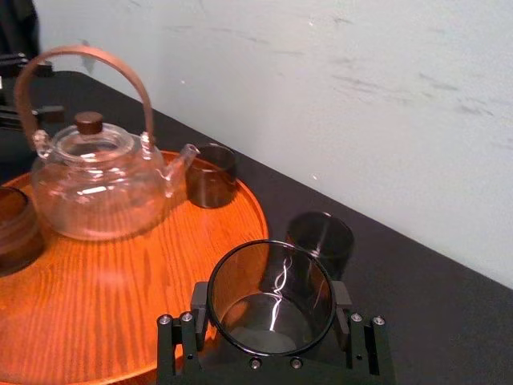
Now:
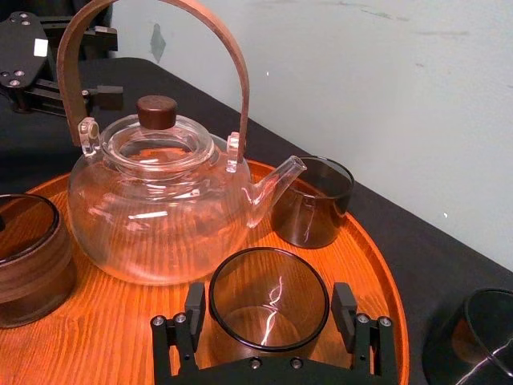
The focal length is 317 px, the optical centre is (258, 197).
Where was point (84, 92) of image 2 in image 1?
[34, 112]
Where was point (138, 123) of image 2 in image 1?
[77, 132]
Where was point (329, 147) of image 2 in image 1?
[235, 137]
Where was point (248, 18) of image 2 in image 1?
[162, 37]
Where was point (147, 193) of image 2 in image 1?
[90, 177]
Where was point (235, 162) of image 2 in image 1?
[149, 152]
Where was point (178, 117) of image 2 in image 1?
[104, 124]
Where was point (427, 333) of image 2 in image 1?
hidden
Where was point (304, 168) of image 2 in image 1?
[198, 151]
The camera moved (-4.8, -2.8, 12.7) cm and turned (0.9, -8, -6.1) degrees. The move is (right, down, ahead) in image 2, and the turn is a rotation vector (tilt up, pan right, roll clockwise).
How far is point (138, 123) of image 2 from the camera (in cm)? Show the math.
Match in image 1: (77, 132)
Lens distortion: small
Corrected for the turn = (77, 132) rotated by (-0.9, 8, 6.1) degrees = (139, 126)
Parallax in y = 126 - 123 = 3 px, too small to triangulate
Depth ≈ 22.6 cm
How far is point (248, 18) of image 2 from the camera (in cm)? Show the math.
Match in image 1: (162, 37)
Lens distortion: small
Corrected for the turn = (162, 37) rotated by (-0.9, 8, 6.1) degrees = (226, 41)
Parallax in y = 41 - 18 = 23 px
Pixels from centre = 41 - 197 = -156 px
Depth = (focal length * move down - pixels from centre * move ahead) / parallax = (317 * (-2.8) - (-156) * 12.7) / 23 = (-887.6 - (-1981.2)) / 23 = 1093.6 / 23 = 47.5 cm
